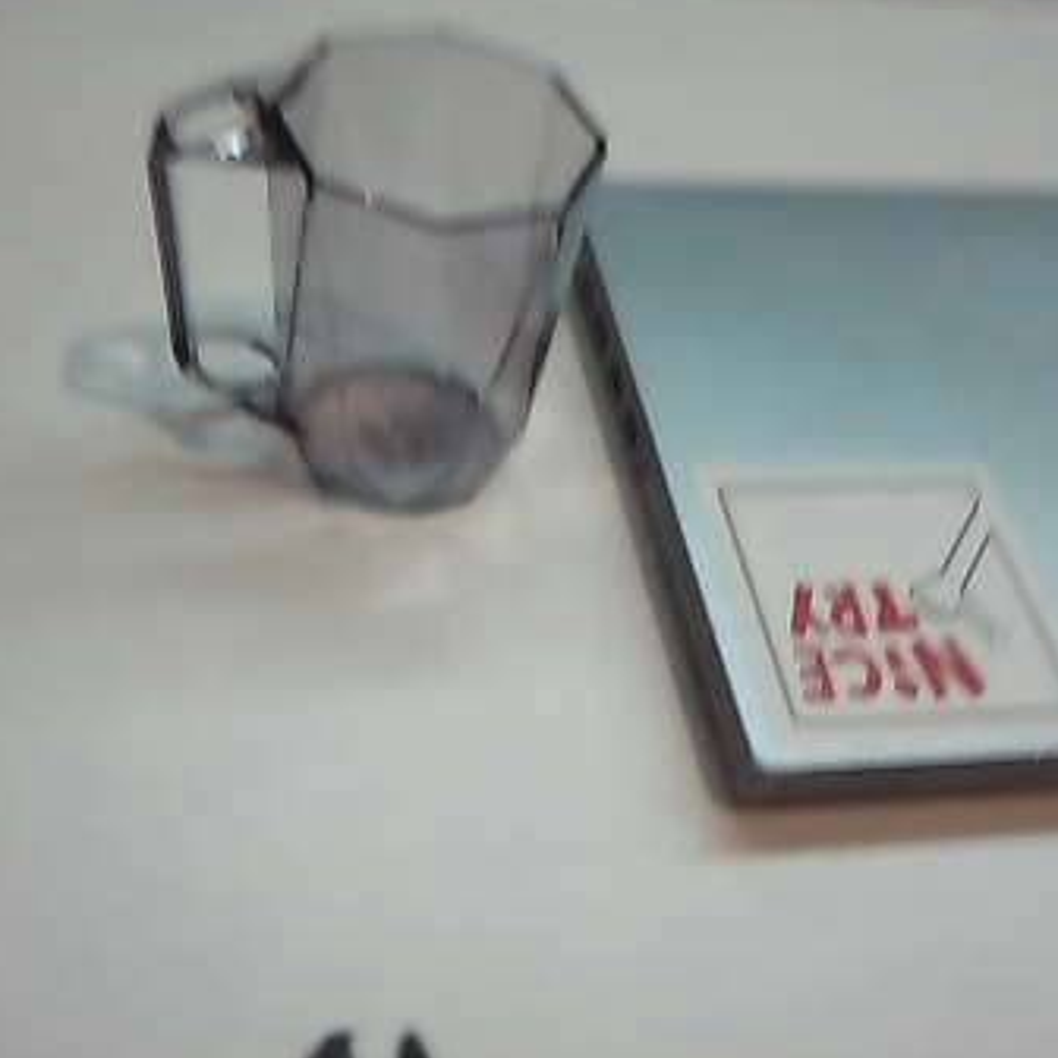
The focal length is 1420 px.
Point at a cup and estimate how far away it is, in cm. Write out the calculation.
Position in the image: (432, 159)
Endpoints: (292, 440), (411, 32)
Size in the image = √((411 - 292)² + (440 - 32)²) = 425 px
Actual size ≈ 11.0 cm
Distance = focal length × actual size / size in the image = 1420 × 11.0 / 425 = 36.8 cm
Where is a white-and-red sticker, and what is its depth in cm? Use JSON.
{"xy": [886, 577], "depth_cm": 37.9}
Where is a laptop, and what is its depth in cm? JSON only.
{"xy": [1028, 483], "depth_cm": 41.2}
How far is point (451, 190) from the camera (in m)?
0.381
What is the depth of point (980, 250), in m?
0.485
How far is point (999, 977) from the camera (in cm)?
33.0
